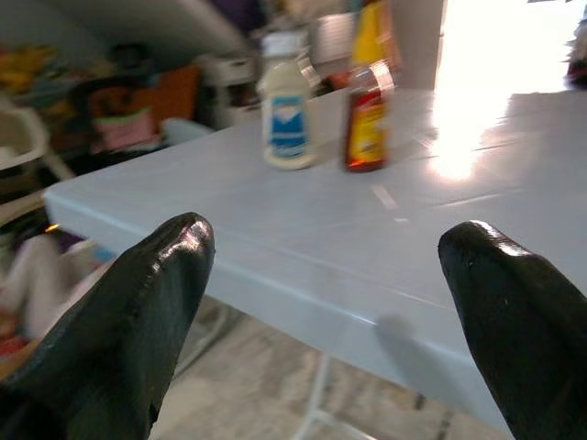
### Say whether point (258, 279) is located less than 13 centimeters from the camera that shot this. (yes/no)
No.

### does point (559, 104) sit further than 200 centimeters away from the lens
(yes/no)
No.

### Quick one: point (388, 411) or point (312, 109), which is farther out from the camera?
point (388, 411)

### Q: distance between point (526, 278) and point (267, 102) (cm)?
37.7

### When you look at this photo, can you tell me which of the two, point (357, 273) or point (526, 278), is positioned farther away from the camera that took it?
point (357, 273)

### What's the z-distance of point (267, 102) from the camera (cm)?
41.3

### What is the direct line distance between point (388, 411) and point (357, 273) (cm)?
83.3

